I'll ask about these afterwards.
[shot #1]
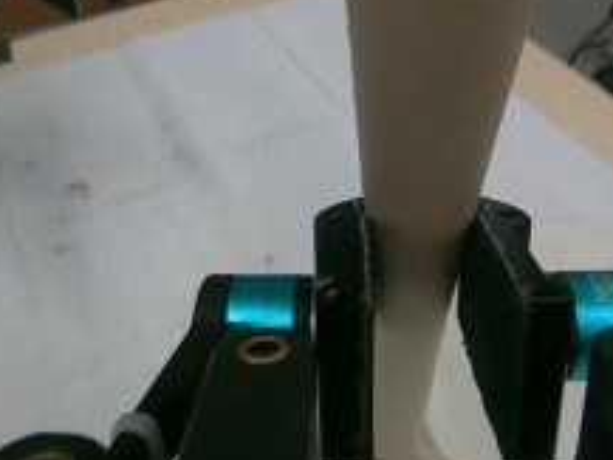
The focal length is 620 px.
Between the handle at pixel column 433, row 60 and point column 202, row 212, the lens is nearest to the handle at pixel column 433, row 60.
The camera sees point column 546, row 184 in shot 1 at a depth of 0.42 m.
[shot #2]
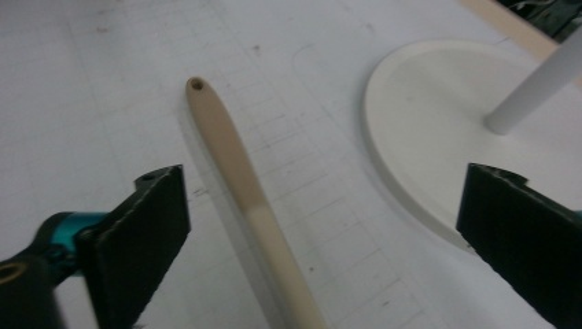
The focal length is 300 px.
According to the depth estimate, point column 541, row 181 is 0.20 m from the camera.
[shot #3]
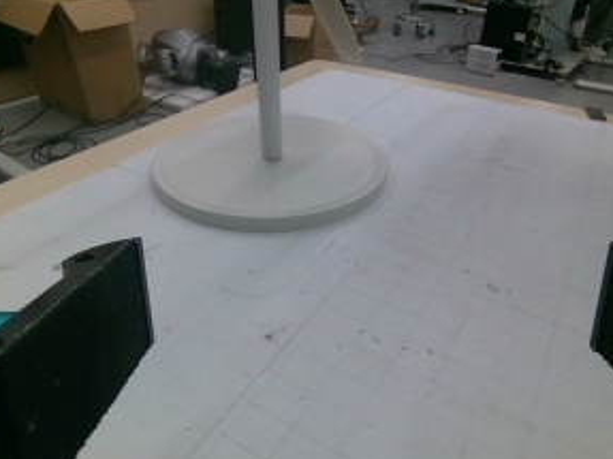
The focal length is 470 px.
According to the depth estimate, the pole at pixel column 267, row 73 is 0.38 m from the camera.
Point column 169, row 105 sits 2.34 m from the camera.
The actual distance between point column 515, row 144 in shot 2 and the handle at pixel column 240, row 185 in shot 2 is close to 0.20 m.
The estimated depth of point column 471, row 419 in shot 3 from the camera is 0.22 m.
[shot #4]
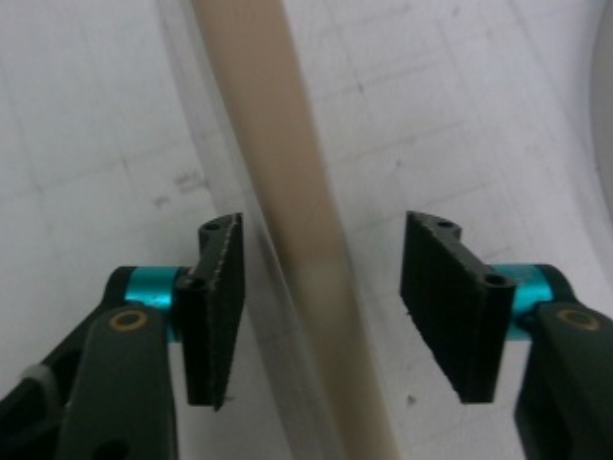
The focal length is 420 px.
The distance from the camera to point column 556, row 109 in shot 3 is 0.62 m.
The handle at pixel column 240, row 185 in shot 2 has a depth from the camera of 0.18 m.
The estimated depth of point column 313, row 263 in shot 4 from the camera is 0.11 m.
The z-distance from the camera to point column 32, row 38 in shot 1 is 0.62 m.
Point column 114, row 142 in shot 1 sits 0.48 m from the camera.
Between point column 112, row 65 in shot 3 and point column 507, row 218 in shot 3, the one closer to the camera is point column 507, row 218 in shot 3.
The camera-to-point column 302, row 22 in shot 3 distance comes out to 2.51 m.
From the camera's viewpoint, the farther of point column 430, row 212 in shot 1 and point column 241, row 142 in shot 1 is point column 241, row 142 in shot 1.
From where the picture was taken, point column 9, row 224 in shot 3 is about 0.35 m away.
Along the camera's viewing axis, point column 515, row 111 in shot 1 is 0.47 m out.
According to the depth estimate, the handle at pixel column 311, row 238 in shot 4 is 0.11 m from the camera.
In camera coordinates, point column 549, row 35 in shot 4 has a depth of 0.13 m.
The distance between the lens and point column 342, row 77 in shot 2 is 0.26 m.
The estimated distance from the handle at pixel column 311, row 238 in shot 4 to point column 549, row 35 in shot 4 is 0.10 m.
